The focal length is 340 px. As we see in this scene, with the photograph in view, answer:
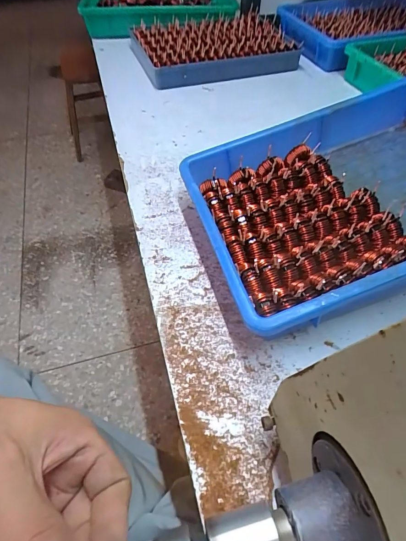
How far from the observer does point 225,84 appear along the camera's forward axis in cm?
70.2

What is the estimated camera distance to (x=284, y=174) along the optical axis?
1.324ft

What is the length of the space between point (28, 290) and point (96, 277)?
0.252 m

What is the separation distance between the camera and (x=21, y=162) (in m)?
1.875

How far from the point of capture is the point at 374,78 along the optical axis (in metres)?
0.630

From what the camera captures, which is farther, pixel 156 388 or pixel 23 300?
pixel 23 300

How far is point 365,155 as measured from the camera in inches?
17.31

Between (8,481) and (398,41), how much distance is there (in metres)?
0.916

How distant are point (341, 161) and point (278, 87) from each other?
1.327 ft

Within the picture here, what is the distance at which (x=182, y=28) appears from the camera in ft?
2.614

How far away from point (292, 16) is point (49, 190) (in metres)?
1.333

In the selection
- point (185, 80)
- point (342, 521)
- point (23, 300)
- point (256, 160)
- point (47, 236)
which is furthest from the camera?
point (47, 236)

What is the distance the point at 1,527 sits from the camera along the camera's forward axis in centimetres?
13.6

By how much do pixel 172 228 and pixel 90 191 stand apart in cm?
135.8

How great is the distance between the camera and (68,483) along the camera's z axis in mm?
183

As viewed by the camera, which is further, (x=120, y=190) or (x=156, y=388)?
(x=120, y=190)

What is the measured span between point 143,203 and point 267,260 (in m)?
0.198

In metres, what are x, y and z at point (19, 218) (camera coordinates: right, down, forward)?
(-0.815, -0.228, 1.517)

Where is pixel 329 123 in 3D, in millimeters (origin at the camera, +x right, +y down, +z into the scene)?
(158, -183, 424)

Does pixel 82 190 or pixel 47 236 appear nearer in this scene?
pixel 47 236

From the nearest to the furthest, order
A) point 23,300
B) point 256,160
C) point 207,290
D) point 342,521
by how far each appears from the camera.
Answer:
point 342,521 → point 207,290 → point 256,160 → point 23,300

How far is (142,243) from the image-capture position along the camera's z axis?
404 millimetres

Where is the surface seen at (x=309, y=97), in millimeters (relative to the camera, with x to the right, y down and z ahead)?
(246, -398, 784)
